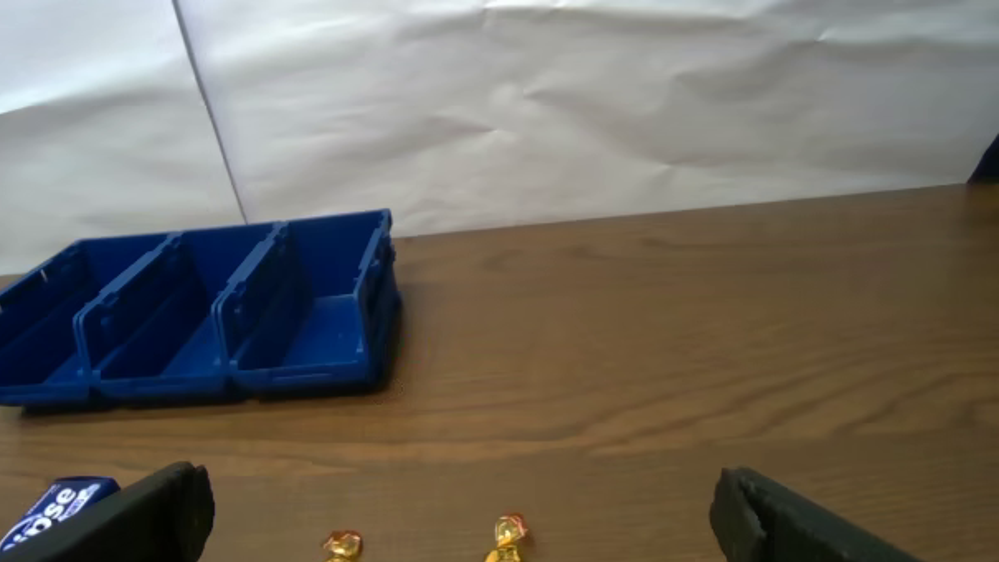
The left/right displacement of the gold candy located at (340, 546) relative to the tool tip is sixty-six millimetres to the left.
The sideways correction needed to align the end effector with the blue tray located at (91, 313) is two hundred sixty-seven millimetres to the left.
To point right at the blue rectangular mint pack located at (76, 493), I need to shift two hundred twenty-five millimetres to the left and one hundred sixty-six millimetres down.
